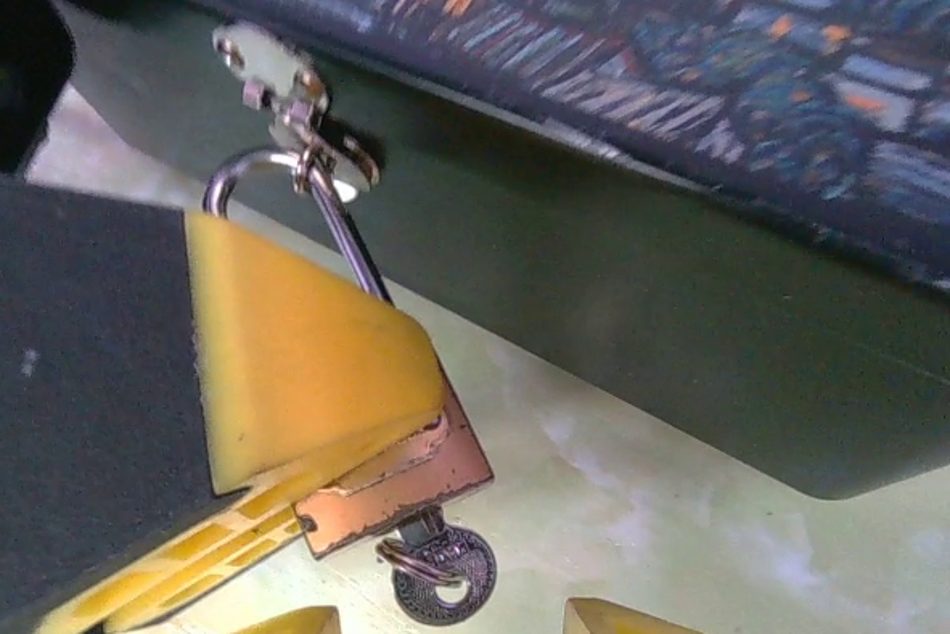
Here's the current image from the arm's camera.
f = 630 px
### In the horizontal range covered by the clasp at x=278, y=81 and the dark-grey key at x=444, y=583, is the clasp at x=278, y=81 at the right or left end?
Left

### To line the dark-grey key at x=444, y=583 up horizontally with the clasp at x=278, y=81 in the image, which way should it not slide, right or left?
Right

